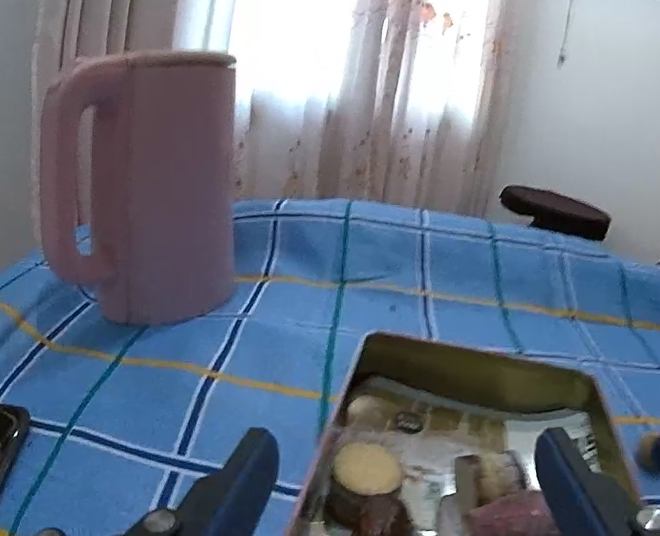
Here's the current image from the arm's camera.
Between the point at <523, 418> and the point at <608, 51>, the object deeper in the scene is the point at <608, 51>.
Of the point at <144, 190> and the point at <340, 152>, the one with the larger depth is the point at <340, 152>.
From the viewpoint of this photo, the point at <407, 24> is 1.38m away.
